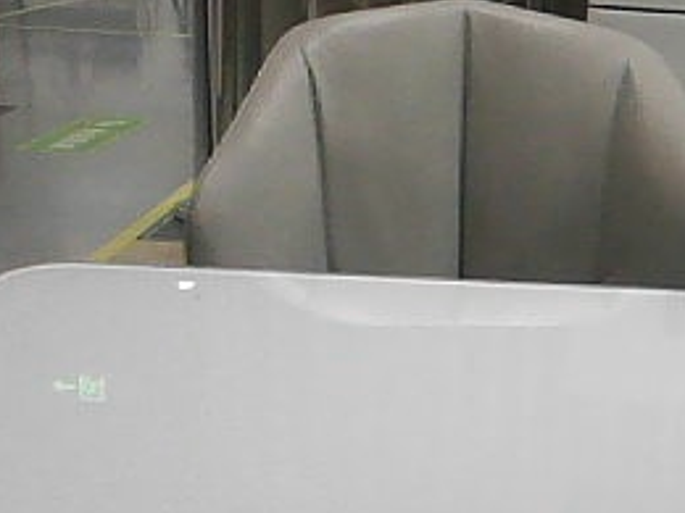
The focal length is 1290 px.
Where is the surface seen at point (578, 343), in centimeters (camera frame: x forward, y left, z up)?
(80.0, -14.7, -5.4)

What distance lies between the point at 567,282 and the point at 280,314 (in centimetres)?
36.6

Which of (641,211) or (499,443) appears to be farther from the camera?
(641,211)

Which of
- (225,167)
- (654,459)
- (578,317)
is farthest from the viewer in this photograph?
(225,167)

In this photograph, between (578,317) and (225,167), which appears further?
(225,167)

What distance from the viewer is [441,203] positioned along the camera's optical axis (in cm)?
116.2

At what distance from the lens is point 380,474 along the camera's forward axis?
618 millimetres

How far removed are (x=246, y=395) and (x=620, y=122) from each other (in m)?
0.532

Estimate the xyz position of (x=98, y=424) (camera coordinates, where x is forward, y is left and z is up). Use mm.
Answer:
(686, 123, -87)

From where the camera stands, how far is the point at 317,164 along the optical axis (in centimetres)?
112.5

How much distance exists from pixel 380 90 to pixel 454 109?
71mm

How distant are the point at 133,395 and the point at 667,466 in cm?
29.3

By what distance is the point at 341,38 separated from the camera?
115.5cm

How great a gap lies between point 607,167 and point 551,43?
0.409 ft

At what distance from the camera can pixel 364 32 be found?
1.161 metres

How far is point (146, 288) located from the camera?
0.922 metres

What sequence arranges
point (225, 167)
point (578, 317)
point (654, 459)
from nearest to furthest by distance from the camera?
point (654, 459) → point (578, 317) → point (225, 167)

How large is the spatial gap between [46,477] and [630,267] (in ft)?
2.028

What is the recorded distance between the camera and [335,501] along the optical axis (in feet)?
1.938

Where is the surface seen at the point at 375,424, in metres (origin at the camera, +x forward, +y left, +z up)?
(0.679, -0.017, -0.088)

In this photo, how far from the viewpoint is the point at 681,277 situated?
1.066 metres

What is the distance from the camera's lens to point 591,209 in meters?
1.127
